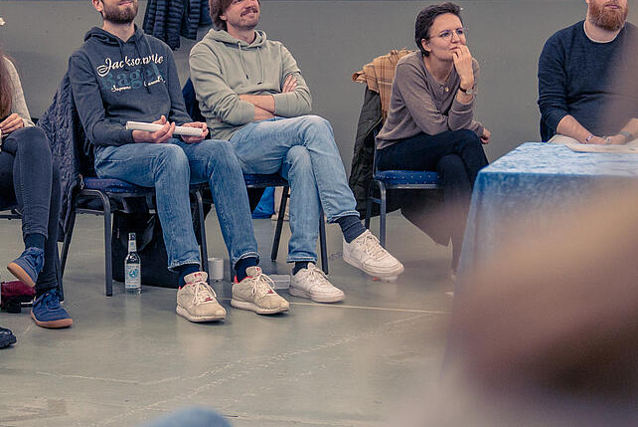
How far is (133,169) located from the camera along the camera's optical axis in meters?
3.96

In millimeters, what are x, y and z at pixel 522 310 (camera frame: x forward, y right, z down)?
(296, 53, 25)

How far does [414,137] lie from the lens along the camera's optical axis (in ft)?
14.5

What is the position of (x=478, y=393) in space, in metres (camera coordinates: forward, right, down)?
(0.30, 0.04, 0.05)

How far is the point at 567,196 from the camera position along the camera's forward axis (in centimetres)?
176

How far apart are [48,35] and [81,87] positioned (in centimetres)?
224

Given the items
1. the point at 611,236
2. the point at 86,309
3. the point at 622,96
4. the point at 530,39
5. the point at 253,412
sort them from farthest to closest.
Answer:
the point at 530,39 → the point at 86,309 → the point at 253,412 → the point at 622,96 → the point at 611,236

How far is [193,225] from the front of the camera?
154 inches

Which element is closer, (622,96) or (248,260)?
(622,96)

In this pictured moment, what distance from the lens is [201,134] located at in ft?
13.4

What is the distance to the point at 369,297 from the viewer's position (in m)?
4.04

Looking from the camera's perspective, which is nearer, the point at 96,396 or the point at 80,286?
the point at 96,396

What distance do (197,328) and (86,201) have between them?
0.78 meters

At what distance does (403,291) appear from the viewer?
4.16 meters

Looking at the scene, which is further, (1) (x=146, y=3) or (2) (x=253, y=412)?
(1) (x=146, y=3)

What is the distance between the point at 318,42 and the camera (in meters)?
5.86

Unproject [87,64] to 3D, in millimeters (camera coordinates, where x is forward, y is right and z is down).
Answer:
(4071, -868, -559)

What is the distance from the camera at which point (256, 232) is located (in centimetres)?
557

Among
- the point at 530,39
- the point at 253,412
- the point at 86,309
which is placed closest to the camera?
the point at 253,412

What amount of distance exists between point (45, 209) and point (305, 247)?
95cm

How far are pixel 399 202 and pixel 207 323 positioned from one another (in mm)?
1218

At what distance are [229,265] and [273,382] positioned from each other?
1.69 metres

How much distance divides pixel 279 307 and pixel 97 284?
3.00 ft
